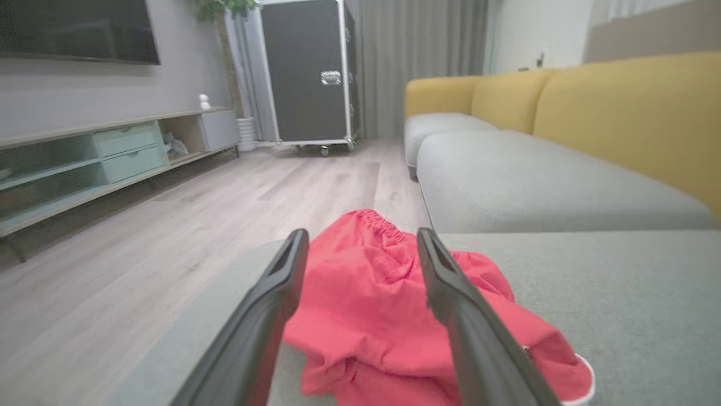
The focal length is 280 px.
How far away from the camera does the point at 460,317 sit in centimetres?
7.2

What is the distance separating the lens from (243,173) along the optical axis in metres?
2.24

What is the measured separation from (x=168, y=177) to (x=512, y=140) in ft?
8.16

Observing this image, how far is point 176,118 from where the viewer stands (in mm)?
2188

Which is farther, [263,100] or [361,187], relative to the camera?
[263,100]

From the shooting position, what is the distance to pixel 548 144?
1.07 m

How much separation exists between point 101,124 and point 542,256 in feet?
6.66

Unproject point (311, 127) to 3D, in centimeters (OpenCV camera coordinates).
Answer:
(-45.6, -80.8, 251.8)

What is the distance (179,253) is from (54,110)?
1274mm

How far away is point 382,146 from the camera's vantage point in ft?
9.73

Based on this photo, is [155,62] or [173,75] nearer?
[155,62]

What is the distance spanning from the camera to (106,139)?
4.772 ft

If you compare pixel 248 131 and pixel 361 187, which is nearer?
pixel 361 187

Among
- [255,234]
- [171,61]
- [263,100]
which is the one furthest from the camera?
[263,100]

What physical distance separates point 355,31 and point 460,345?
145.35 inches

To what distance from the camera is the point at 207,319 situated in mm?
311

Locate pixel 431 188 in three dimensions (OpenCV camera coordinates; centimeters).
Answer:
(27.6, -10.8, 108.8)

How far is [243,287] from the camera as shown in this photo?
1.171 feet

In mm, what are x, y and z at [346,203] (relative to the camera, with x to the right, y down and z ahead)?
(-80, -71, 1548)

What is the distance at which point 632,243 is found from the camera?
0.38 meters

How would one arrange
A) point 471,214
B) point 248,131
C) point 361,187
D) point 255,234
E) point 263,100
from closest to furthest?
point 471,214
point 255,234
point 361,187
point 248,131
point 263,100

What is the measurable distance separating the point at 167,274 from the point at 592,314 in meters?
1.22

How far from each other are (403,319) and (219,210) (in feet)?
5.20
